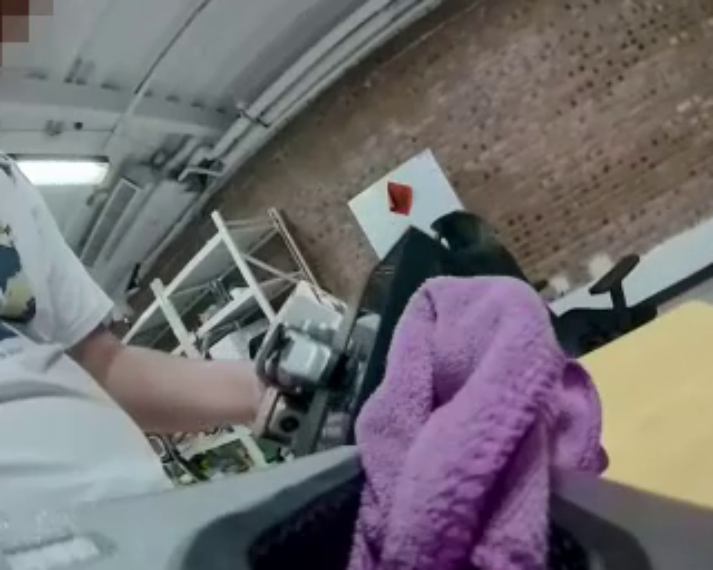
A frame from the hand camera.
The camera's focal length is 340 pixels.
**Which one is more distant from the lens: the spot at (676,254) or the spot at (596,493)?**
spot at (676,254)

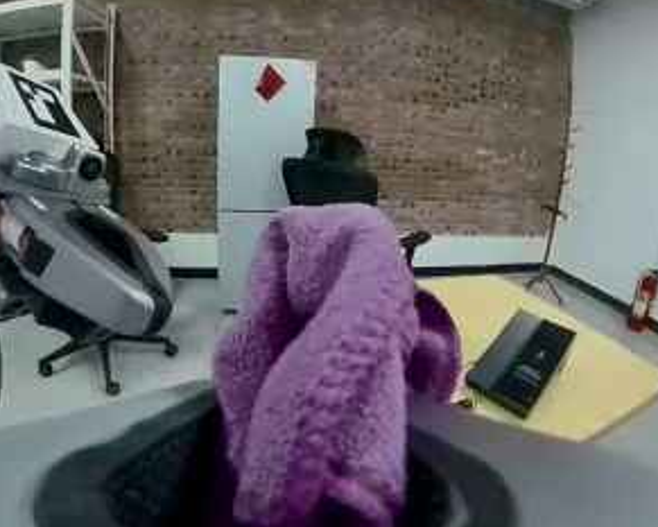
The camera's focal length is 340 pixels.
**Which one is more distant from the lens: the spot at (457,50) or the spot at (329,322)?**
spot at (457,50)

